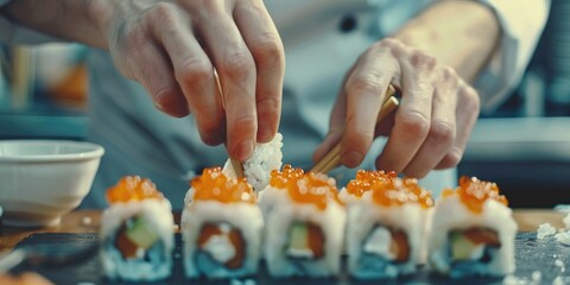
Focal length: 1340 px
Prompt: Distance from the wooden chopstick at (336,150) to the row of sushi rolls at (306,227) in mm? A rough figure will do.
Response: ~129 mm

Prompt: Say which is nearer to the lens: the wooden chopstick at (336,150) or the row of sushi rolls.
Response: The row of sushi rolls

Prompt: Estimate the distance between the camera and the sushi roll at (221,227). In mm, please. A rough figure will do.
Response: ~657 mm

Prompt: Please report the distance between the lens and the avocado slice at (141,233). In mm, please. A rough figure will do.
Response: ~652 mm

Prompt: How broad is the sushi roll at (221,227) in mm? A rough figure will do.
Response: ~40 mm

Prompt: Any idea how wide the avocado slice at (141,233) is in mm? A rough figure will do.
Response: ~11 mm

